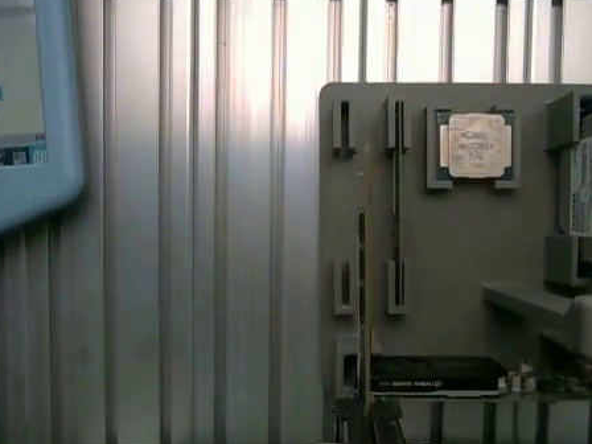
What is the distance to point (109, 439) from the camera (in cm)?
37.6

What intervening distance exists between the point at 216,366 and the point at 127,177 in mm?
149

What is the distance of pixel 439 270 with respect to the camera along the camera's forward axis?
361 mm

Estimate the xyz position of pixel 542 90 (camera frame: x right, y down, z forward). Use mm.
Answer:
(175, -93, 363)

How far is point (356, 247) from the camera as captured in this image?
1.190 feet

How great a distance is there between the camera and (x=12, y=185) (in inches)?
13.50

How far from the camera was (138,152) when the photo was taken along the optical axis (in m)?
0.379

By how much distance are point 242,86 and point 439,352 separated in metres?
0.235

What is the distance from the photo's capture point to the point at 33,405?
1.245 feet

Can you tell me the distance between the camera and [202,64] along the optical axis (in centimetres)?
38.0

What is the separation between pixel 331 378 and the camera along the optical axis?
1.204 feet

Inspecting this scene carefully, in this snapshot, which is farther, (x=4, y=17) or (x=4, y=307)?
(x=4, y=307)

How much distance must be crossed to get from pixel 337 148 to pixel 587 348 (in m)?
0.192

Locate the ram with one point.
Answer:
(365, 262)

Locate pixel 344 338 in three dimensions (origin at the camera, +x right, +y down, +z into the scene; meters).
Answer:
(0.034, 0.081, 0.356)

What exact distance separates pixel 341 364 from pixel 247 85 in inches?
8.06
